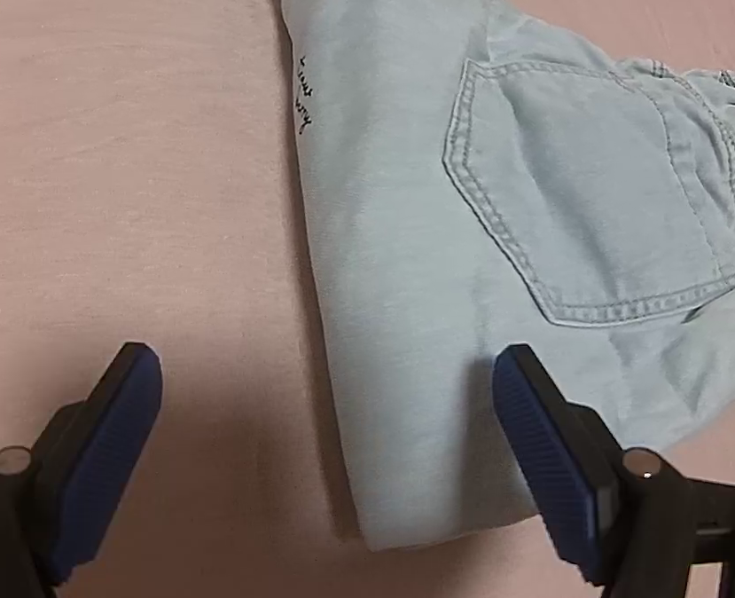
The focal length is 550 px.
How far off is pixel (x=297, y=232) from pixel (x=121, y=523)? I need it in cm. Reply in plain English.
They're about 10.1 cm apart.

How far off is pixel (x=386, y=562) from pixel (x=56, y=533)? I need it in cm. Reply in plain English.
They're about 9.9 cm apart.

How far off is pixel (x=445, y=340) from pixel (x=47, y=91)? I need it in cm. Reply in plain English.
They're about 15.8 cm apart.

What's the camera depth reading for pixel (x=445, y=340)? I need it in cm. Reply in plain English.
About 13.4 cm from the camera.

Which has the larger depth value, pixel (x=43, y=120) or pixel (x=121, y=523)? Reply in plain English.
The farther one is pixel (x=43, y=120).

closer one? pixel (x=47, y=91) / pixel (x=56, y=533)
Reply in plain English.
It's pixel (x=56, y=533).

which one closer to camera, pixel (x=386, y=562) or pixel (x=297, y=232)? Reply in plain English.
That's pixel (x=386, y=562).

